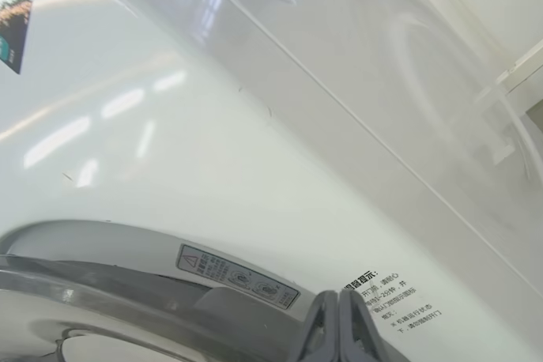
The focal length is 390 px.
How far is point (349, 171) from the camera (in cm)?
16.6
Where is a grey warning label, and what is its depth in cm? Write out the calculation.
Pixel: (195, 262)
Edges: (179, 254), (294, 299)
Apparent size = sqrt((294 - 179)^2 + (299 - 254)^2) = 123 px
Real size: about 6.7 cm
Depth = focal length * real size / apparent size = 390 * 6.7 / 123 = 21.2 cm
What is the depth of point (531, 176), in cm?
36.2
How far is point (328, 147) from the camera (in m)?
0.165
